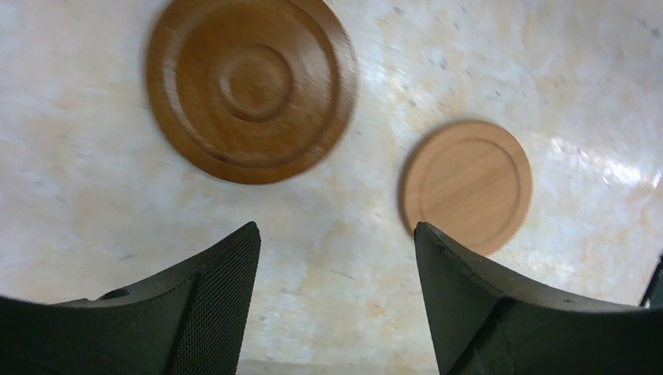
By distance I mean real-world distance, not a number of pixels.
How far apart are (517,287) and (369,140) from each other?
13.7 centimetres

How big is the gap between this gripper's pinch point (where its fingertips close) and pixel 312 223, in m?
0.056

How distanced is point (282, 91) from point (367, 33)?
0.195 feet

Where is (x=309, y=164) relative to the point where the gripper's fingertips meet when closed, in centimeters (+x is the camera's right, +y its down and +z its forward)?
(-1.5, -3.2, 3.9)

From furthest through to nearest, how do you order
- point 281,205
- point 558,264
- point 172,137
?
point 558,264 → point 281,205 → point 172,137

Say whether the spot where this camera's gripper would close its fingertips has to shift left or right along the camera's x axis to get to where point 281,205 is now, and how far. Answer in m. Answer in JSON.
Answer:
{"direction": "left", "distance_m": 0.032}

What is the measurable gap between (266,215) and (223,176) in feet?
0.110

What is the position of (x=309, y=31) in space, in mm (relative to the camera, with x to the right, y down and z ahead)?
(-15, -83, 178)

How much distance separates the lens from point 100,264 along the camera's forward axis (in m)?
0.185

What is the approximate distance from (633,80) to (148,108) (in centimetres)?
30.8

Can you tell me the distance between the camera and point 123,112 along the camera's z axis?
176mm

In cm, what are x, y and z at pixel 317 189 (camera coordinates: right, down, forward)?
(-1.1, 0.1, 20.1)

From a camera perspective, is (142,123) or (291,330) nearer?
(142,123)

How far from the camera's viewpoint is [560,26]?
21.3 cm

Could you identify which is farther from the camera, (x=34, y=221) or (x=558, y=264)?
(x=558, y=264)

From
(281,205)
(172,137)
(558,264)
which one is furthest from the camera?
(558,264)

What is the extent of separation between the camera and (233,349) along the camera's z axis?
11.2 cm

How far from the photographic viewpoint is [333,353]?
0.219m

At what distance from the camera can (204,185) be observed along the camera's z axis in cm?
18.9

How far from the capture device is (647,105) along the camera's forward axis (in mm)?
234

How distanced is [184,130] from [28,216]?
0.307 feet

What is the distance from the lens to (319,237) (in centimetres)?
20.5

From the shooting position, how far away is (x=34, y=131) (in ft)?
0.557

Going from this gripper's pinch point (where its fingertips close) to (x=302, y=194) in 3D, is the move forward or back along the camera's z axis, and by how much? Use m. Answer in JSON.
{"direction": "forward", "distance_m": 0.050}

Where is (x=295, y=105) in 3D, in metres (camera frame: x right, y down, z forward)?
(-0.023, -0.045, 0.184)

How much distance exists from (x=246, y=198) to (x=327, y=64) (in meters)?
0.088

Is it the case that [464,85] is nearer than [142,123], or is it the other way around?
[142,123]
